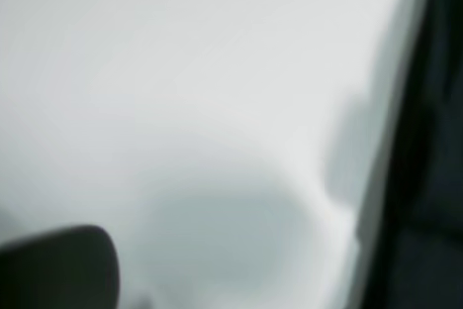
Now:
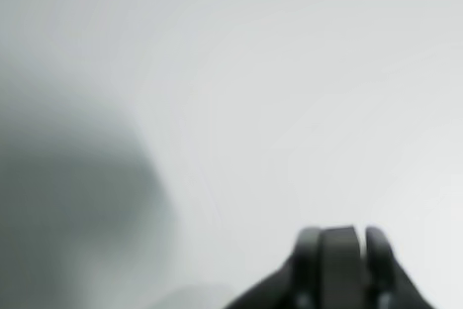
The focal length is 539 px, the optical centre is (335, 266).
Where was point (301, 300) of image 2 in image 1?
on the gripper
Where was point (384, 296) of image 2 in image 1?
on the gripper
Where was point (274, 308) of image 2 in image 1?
on the gripper
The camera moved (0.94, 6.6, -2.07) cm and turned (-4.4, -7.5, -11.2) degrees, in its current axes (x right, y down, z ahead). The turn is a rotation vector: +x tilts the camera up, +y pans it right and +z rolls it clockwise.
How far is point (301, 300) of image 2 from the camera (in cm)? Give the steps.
Same point in image 1: it moves with the camera, so can't triangulate
Depth by eye ≈ 9.6 cm
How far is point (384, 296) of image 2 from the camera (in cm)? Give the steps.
Same point in image 1: it moves with the camera, so can't triangulate
Depth by eye ≈ 9.7 cm
